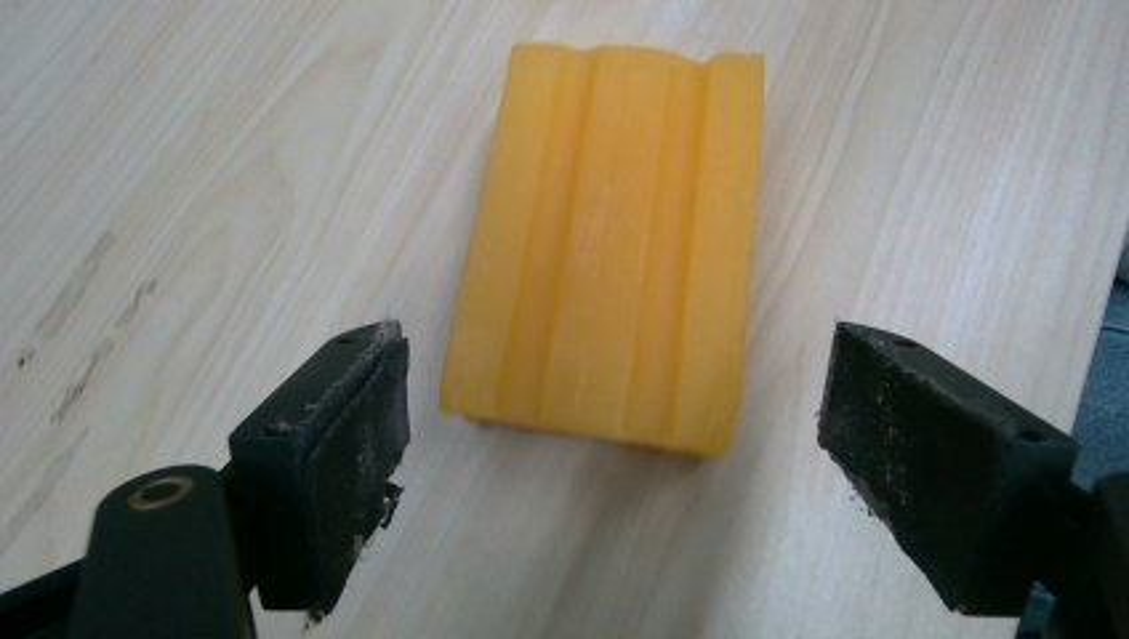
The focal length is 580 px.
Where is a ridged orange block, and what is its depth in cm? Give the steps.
Position in the image: (597, 344)
Edges: (481, 217), (749, 258)
Size in pixels = √((749 − 481)² + (258 − 217)²) = 271 px
Real size ≈ 6.7 cm
Depth = focal length × real size / size in pixels = 580 × 6.7 / 271 = 14.3 cm
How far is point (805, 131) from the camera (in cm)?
18.0
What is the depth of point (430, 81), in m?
0.201
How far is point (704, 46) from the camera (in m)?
0.193
